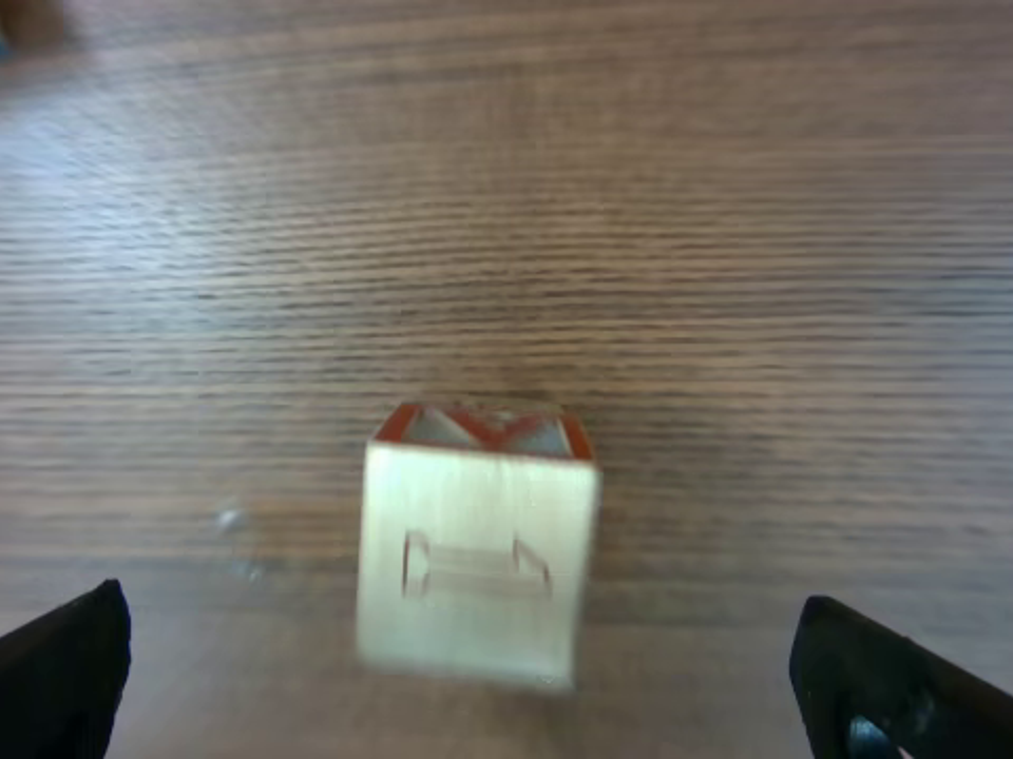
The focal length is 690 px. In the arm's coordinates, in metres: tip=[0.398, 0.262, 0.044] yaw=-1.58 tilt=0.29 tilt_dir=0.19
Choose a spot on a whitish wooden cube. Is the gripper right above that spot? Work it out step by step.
Whitish wooden cube: pixel (480, 466)
Going straight down, the gripper lands at: (460, 629)
Gap right in the picture ≈ 0.003 m
Gap up in the picture ≈ 0.025 m
Picture right, in the arm's axes = (cos(yaw), sin(yaw)) = (cos(-1.58), sin(-1.58)) = (-0.009, -1.000)
Picture up, in the arm's axes = (-sin(yaw), cos(yaw)) = (1.000, -0.009)
Move = gap right · picture right + gap up · picture up = 0.003 · (-0.009, -1.000) + 0.025 · (1.000, -0.009) = (0.025, -0.003) m
Goal = tip + move = (0.398, 0.262) + (0.025, -0.003) = (0.423, 0.259) m
Distance to move = √(0.025² + (-0.003)²) = 0.025 m
Lined up (within 0.02 m)? 0.025 ≥ 0.02, so no
